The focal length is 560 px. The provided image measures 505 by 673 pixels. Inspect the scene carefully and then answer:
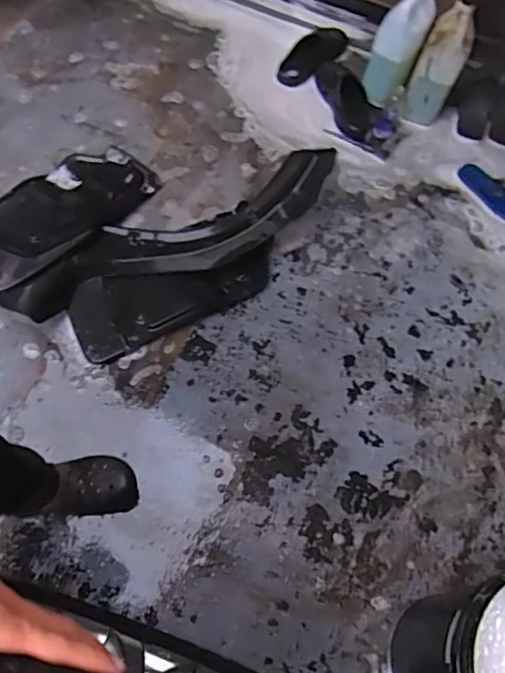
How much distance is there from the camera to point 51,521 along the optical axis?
109.4 cm

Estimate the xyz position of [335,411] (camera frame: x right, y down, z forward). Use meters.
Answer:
(0.186, 0.179, 1.304)

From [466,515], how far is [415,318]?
0.48 m

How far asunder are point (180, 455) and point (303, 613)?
0.40 metres

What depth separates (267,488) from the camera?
1196 millimetres

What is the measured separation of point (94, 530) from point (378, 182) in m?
1.20

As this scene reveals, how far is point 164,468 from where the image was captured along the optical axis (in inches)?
46.39

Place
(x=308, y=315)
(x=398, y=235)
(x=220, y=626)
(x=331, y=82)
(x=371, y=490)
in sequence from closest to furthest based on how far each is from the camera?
(x=220, y=626) < (x=371, y=490) < (x=308, y=315) < (x=398, y=235) < (x=331, y=82)

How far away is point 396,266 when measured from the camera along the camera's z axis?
1.52m

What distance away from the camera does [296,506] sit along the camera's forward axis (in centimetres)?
118.6

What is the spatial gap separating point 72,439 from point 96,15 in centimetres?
155.5

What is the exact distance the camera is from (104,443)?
3.910ft

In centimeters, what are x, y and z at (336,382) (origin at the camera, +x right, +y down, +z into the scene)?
(19.2, 11.4, 133.9)

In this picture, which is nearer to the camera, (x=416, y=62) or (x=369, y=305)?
(x=369, y=305)

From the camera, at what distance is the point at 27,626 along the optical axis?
373 mm

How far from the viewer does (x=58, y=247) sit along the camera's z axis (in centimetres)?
138.7

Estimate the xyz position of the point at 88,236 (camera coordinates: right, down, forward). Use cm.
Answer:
(-42.5, -25.1, 141.6)

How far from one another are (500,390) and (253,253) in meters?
0.67

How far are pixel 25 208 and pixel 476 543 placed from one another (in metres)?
1.35

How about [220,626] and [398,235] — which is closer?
[220,626]

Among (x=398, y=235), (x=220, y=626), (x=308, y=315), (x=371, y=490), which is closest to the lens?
(x=220, y=626)

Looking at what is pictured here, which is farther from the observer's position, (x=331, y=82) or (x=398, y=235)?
(x=331, y=82)

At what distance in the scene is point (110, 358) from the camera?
129.2cm
